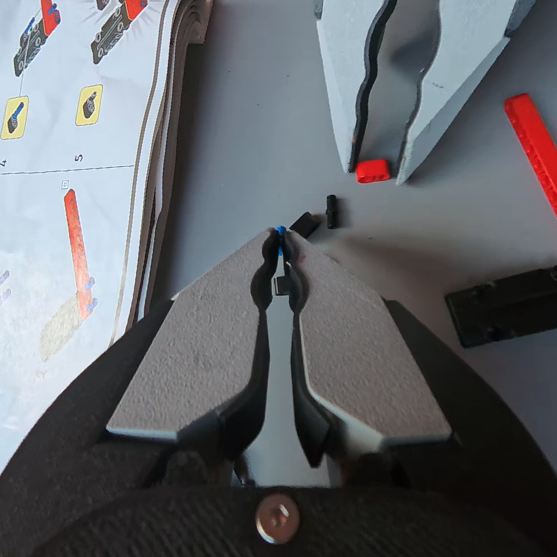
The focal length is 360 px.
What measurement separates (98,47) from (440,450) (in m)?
0.236

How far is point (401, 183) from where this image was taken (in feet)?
0.560

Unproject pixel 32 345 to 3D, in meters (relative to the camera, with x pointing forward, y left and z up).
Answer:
(0.180, 0.121, -0.033)

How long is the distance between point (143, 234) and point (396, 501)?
15.4 centimetres

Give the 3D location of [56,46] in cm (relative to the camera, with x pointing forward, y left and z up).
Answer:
(20.0, 12.4, 13.1)

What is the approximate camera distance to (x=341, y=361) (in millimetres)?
79

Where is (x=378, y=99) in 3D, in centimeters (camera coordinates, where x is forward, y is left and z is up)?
(18.3, -5.2, 9.3)

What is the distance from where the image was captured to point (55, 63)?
0.652 ft

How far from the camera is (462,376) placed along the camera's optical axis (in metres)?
0.075

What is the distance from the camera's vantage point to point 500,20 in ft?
0.388

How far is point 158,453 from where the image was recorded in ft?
0.206

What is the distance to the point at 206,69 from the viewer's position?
0.208 m

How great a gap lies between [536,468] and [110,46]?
0.240 m

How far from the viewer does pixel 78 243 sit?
7.06 inches

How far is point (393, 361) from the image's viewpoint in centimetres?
7.9
